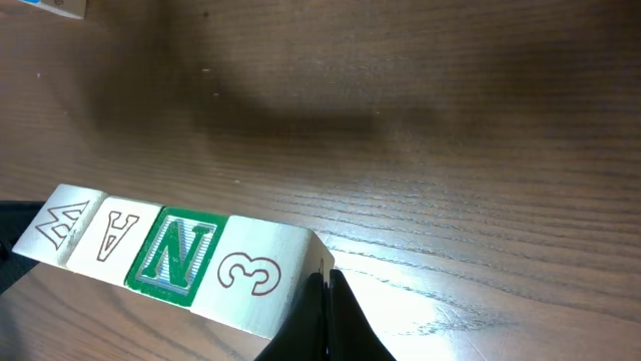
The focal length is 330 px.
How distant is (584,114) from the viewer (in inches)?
5.68

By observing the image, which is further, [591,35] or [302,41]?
[302,41]

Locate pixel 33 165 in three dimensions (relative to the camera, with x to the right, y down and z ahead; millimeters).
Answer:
(-248, -11, 281)

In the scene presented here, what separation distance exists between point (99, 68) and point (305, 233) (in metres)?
0.24

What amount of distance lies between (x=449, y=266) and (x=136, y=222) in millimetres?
147

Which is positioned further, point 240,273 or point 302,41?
point 302,41

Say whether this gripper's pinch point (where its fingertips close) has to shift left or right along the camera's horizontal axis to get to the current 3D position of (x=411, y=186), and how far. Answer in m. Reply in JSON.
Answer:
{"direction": "right", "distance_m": 0.050}

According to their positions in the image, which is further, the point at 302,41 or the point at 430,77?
the point at 302,41

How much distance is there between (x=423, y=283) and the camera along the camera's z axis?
17.5 cm

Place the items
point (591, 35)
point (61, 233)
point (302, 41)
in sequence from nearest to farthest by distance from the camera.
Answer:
point (61, 233), point (591, 35), point (302, 41)

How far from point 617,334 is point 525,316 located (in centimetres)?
3.6

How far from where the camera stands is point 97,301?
0.887 ft

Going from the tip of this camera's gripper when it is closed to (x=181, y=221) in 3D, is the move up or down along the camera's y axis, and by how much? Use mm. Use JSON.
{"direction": "up", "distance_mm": 21}

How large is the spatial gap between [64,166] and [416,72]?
0.28 meters

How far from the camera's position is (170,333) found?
24.4cm

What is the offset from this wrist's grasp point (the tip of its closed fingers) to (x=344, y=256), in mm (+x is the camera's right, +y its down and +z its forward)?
(16, 10, 95)

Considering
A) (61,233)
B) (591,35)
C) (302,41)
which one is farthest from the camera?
(302,41)

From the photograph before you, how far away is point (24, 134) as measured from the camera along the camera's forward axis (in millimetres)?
282

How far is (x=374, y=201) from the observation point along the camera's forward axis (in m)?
0.18

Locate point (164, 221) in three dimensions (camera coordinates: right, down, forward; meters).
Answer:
(-0.050, 0.014, 0.107)

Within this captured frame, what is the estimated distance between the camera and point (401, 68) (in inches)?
6.68

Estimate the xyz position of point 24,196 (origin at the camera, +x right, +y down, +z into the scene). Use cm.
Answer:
(-26.3, 1.5, 28.9)

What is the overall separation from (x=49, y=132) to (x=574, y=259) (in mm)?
373

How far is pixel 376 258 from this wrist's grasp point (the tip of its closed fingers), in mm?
95

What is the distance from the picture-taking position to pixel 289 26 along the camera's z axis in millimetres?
189

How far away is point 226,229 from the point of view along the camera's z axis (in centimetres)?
10.0

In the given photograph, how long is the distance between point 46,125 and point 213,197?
0.18 metres
